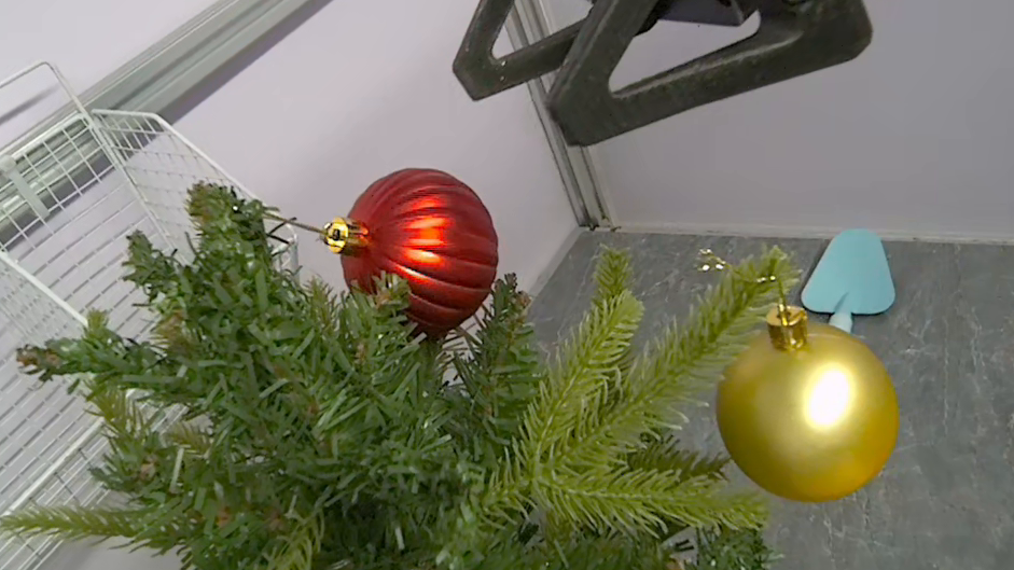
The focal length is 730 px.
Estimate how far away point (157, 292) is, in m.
0.219
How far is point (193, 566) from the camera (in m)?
0.207
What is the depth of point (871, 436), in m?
0.236
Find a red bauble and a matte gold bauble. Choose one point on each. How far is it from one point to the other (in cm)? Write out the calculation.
Red bauble: at (415, 230), depth: about 24.9 cm
Matte gold bauble: at (809, 404), depth: about 23.5 cm
Difference across the image: about 14.0 cm
Depth difference = 24.9 - 23.5 = 1.4 cm
Straight-line distance = sqrt(difference across the image^2 + depth difference^2) = sqrt(14.0^2 + 1.4^2) = 14.1 cm
